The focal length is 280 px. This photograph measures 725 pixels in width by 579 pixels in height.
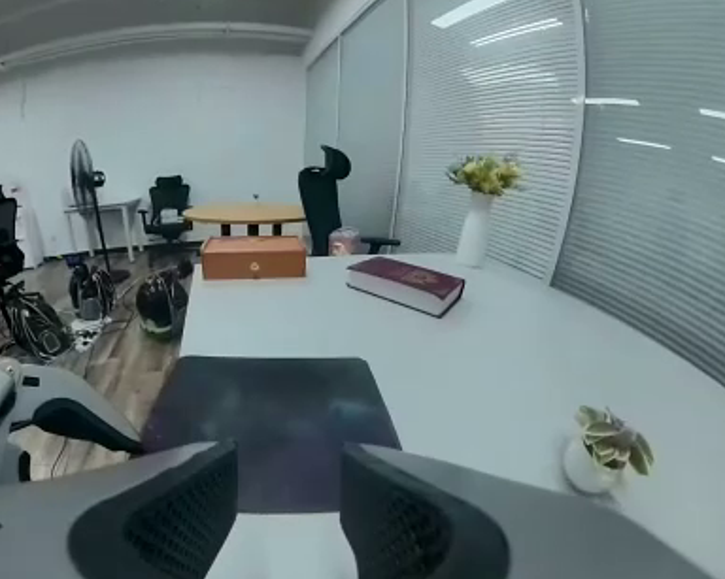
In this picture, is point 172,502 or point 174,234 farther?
point 174,234

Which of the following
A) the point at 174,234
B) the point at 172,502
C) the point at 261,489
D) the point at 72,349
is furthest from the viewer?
the point at 174,234

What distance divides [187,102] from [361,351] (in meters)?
3.789

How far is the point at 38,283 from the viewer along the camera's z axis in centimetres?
175.3

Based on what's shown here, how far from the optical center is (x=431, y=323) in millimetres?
529

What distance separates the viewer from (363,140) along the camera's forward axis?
219.8cm

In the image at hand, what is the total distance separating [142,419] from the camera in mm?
922

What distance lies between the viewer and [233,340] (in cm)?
38.7

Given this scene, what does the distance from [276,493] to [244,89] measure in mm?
4004

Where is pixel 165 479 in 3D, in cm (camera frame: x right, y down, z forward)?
(-5.7, 5.9, 6.2)

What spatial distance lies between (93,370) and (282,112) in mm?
3500

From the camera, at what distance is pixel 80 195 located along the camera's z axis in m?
1.726

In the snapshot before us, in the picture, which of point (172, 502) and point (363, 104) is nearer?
point (172, 502)

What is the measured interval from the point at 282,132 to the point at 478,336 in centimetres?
367.8

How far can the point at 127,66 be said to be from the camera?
2.112 meters

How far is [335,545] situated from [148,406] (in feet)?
4.296

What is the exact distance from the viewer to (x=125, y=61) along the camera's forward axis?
2073 mm

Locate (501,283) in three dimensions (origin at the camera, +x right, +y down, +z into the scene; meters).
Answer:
(0.399, -0.018, 0.816)

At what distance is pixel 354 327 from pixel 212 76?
383.3cm

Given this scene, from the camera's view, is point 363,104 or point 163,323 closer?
point 163,323

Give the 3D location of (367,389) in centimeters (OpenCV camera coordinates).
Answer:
(0.8, 11.9, 33.3)

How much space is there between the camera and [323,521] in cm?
18.1

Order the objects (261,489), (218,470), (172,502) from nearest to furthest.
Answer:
(172,502)
(218,470)
(261,489)
